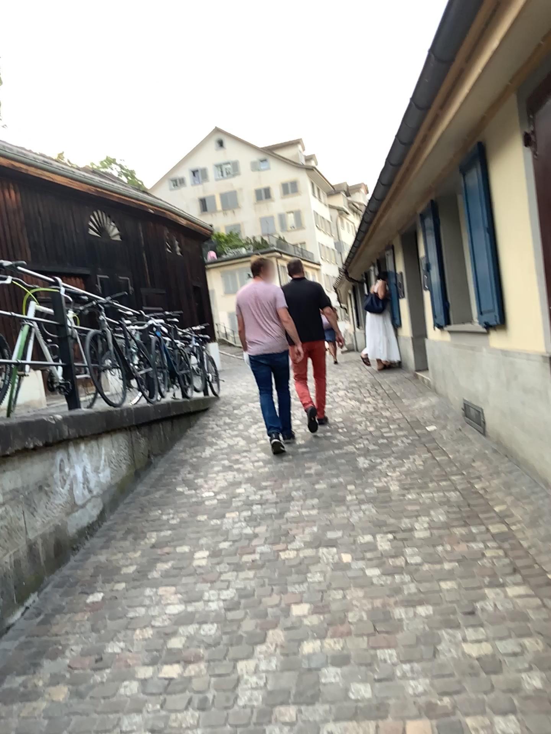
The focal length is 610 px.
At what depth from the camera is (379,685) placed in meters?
2.26

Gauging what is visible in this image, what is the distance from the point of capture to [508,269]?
13.0 ft

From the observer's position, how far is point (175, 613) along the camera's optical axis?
299 centimetres

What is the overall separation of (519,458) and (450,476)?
0.49 meters

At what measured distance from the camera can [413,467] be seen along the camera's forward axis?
4.75 m

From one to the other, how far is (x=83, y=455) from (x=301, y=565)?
1810mm

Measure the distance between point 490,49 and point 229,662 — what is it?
307cm

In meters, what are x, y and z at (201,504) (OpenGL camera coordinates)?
(-0.56, -1.04, -4.57)

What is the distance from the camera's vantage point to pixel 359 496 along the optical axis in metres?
4.30

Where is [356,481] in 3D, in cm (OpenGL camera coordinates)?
(60, -88, -462)

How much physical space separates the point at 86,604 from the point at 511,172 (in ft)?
11.2

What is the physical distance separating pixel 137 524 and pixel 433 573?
2.16m

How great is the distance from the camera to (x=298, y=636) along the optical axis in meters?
2.64

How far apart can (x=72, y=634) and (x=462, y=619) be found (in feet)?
5.93

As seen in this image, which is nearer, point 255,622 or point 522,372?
point 255,622

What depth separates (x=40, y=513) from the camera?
3547mm

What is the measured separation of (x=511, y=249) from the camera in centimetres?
386

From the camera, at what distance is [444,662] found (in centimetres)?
234

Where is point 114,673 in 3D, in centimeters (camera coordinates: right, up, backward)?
(-67, -129, -255)
